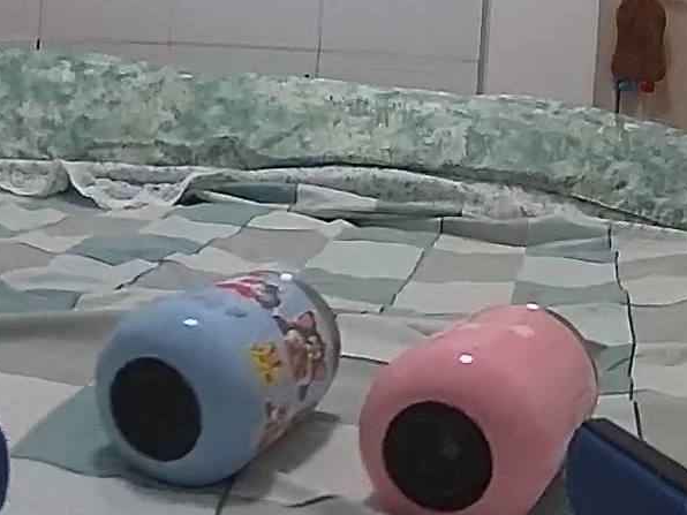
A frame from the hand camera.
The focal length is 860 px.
Operator: Which side of the blue cup at (213, 383) would you tap to send it away from the middle of the picture, left or right? Return JSON.
Robot: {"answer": "right"}
Operator: Suppose a coordinate system puts the blue cup at (213, 383) at a lower x than the pink cup at (473, 434). Toward which image side, right or left, does x increase? Return JSON.
Robot: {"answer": "right"}
Operator: Of left or right, which half of the picture contains the pink cup at (473, 434)? Return JSON.
Robot: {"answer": "right"}
